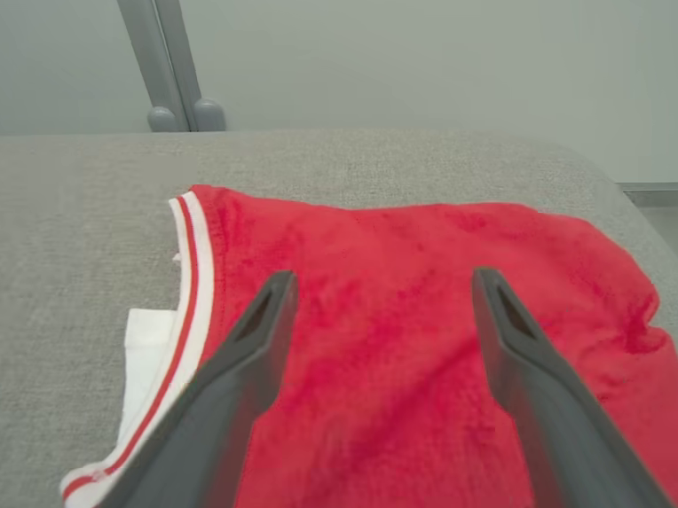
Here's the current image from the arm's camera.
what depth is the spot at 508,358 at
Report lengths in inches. 3.1 in
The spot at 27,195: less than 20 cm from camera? no
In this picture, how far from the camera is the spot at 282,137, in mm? 303 mm
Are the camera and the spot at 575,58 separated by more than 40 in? no
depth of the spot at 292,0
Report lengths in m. 0.544 m
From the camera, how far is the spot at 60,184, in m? 0.262 m
